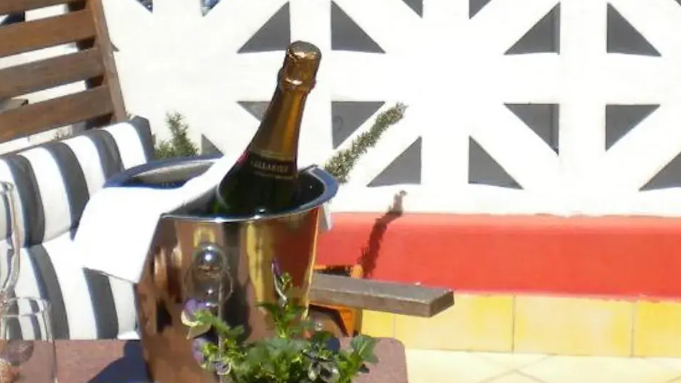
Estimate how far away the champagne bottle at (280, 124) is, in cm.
249.8
